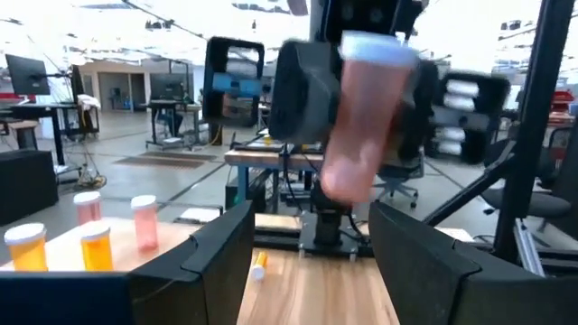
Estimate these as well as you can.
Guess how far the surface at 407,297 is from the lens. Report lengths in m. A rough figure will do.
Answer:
0.08 m
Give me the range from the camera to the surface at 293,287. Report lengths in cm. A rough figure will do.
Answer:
52 cm
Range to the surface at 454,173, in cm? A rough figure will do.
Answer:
434 cm
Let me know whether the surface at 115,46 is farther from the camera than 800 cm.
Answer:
No
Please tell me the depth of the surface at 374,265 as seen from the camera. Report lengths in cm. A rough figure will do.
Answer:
59 cm
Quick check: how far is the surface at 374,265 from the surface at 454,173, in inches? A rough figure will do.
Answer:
173 in
